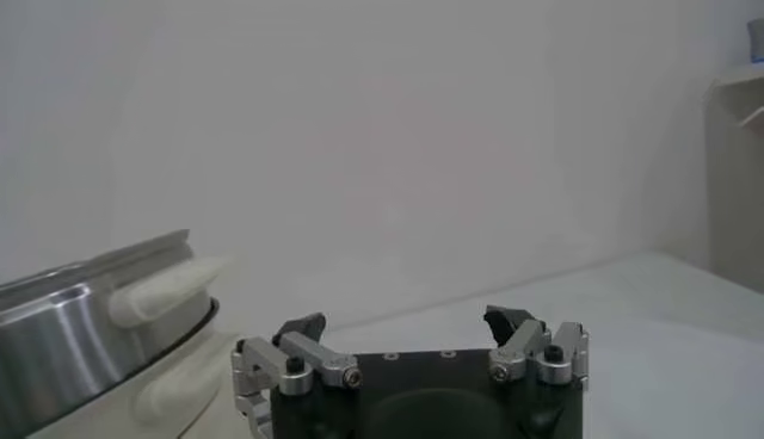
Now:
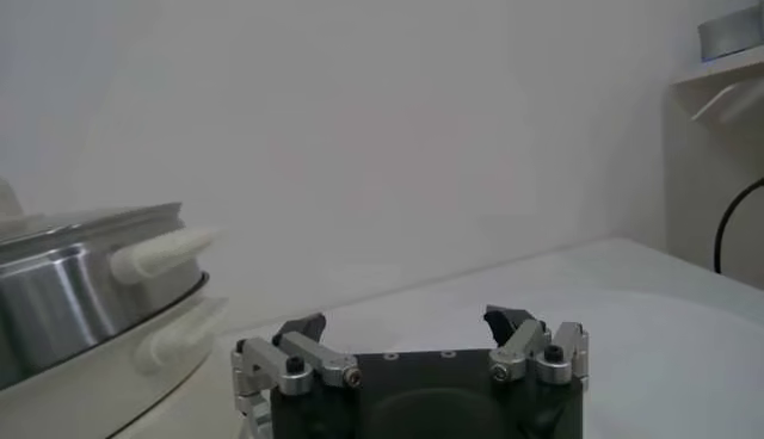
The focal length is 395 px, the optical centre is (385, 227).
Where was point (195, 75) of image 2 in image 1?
[211, 92]
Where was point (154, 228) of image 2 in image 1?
[163, 261]
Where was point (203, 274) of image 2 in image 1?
[212, 304]
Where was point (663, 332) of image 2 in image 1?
[717, 372]
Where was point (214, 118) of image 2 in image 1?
[230, 135]
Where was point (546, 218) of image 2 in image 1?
[576, 234]
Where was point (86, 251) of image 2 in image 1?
[90, 291]
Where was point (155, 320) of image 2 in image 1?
[162, 361]
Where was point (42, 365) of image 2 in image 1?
[47, 417]
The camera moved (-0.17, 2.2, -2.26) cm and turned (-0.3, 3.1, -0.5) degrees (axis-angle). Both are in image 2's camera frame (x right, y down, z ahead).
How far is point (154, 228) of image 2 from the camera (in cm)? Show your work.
Same point in image 1: (163, 261)
Lens distortion: small
Without the rotation = (163, 261) rotated by (0.3, -3.1, 0.5) degrees = (134, 258)
Shift in y = 258 - 228 = 30 px
Pixels from centre = 258 - 227 = 31 px
Depth = (focal length * move down - pixels from centre * move ahead) / shift = (395 * 2.2 - 31 * (-2.26)) / 30 = (869 - (-70.06)) / 30 = 939.06 / 30 = 31.3 cm
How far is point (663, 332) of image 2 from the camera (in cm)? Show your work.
Same point in image 1: (717, 372)
Lens distortion: small
Without the rotation = (717, 372) rotated by (0.3, -3.1, 0.5) degrees = (680, 366)
Shift in y = 366 - 332 = 34 px
Pixels from centre = 366 - 227 = 139 px
Depth = (focal length * move down - pixels from centre * move ahead) / shift = (395 * 2.2 - 139 * (-2.26)) / 34 = (869 - (-314.14)) / 34 = 1183.14 / 34 = 34.8 cm
